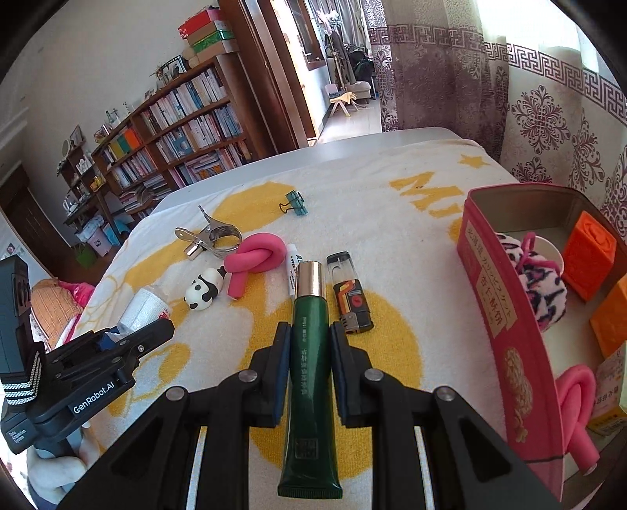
is point (x=131, y=337) closer than 6 centimetres to the camera
Return JSON.
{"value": false}
Which is closer: point (x=328, y=268), point (x=392, y=307)? Return JSON.
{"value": "point (x=392, y=307)"}
What distance is point (x=310, y=89) from the camera at? In cm, please. Return JSON.
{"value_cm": 229.3}
Need depth of point (x=293, y=114) from the camera. In cm, please. Return JSON.
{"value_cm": 134.1}
